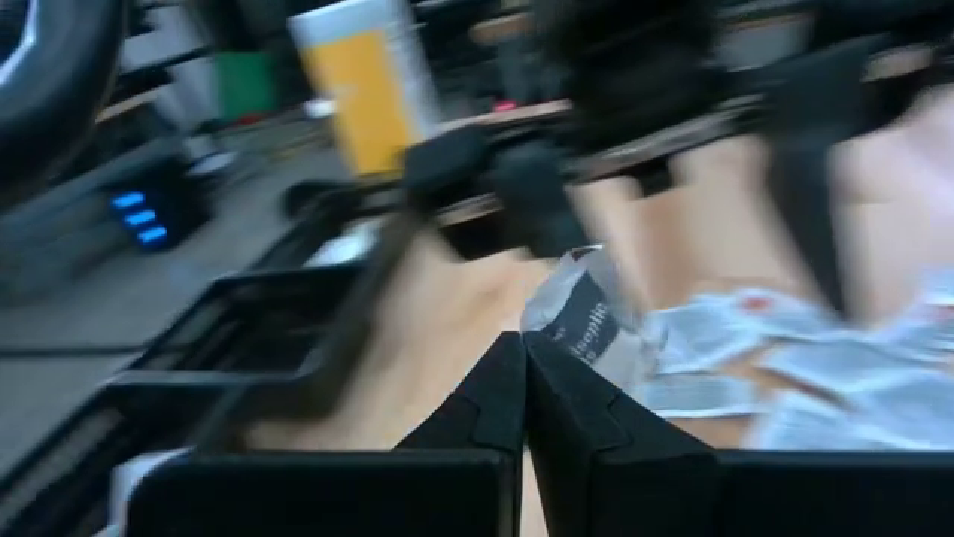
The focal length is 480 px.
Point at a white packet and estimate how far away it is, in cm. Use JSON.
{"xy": [680, 396], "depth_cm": 25.3}
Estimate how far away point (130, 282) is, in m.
2.836
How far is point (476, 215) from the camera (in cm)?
19.4
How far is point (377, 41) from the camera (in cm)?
47.2
